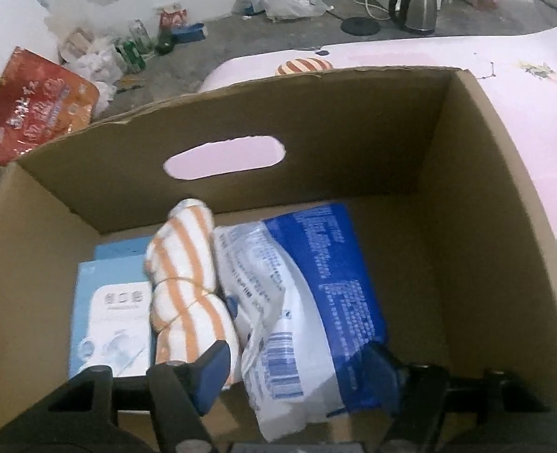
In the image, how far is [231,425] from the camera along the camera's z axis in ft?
0.645

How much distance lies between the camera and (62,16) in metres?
1.109

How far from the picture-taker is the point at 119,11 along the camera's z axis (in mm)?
1217

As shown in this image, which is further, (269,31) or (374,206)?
(269,31)

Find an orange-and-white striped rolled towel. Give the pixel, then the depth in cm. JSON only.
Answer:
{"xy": [189, 284], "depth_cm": 19.8}

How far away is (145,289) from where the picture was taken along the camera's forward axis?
0.220 m

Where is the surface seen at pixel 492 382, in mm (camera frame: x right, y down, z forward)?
(59, 42, 76)

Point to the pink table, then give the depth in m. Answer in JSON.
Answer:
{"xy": [526, 89], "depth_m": 0.299}

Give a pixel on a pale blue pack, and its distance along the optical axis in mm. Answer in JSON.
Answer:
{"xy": [112, 317], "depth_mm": 215}

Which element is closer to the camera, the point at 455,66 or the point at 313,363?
the point at 313,363

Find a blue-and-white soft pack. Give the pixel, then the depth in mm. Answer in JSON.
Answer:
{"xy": [308, 294], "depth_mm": 172}

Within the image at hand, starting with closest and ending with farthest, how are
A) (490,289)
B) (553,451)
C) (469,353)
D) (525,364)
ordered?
(553,451) → (525,364) → (490,289) → (469,353)

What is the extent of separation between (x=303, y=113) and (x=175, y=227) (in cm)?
10.8

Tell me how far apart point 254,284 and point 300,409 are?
0.070m

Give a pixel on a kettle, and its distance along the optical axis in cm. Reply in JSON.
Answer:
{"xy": [414, 5], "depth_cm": 105.0}

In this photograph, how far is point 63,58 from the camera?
1.178 metres

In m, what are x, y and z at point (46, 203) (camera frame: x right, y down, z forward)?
(-0.171, -0.022, 0.215)

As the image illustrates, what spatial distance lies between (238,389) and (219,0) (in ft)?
5.288

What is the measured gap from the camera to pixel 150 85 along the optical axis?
1199mm

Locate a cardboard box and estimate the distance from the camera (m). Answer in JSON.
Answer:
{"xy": [480, 210], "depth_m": 0.147}

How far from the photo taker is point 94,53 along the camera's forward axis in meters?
1.183

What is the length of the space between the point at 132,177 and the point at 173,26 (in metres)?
1.467

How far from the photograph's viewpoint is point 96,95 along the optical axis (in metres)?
1.144
